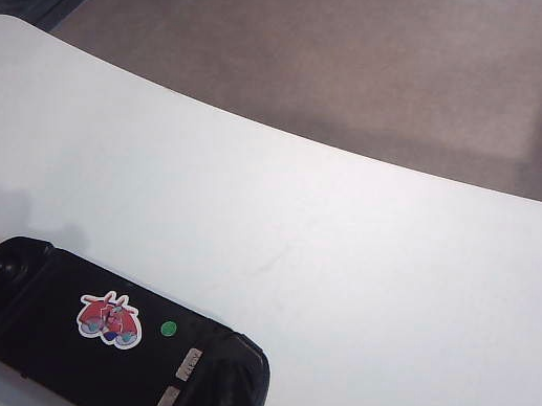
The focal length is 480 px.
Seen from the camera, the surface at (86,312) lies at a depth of 12.3 inches.
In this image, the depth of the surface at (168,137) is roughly 16.5 inches.
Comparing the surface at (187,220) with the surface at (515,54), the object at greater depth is the surface at (515,54).
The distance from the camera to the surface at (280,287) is 13.7 inches.
